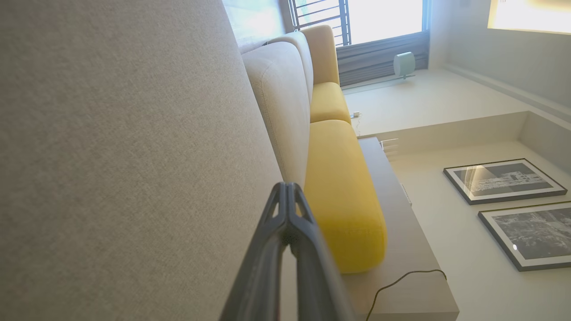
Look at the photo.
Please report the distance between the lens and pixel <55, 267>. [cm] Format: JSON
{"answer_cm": 10}
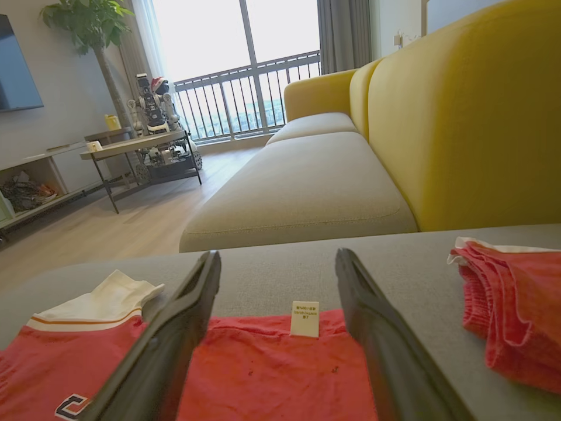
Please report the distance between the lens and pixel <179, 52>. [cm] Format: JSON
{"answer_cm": 378}
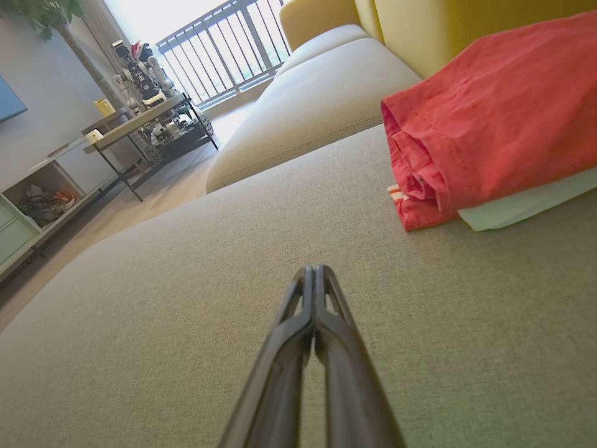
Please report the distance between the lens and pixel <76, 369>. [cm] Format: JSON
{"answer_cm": 28}
